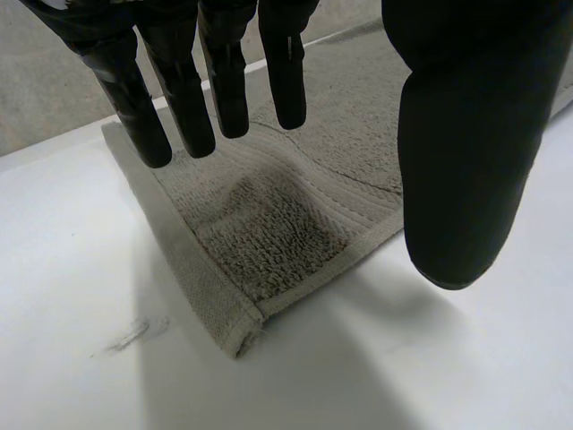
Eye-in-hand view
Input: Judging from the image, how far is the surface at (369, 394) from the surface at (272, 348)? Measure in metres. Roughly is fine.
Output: about 0.03 metres
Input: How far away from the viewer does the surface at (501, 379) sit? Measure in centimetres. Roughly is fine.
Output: about 9 centimetres
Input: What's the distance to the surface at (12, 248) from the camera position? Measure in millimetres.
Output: about 246 millimetres
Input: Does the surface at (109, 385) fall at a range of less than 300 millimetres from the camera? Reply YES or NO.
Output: YES
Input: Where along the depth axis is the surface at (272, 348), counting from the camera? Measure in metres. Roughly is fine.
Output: about 0.12 metres
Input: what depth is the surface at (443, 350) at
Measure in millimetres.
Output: about 103 millimetres
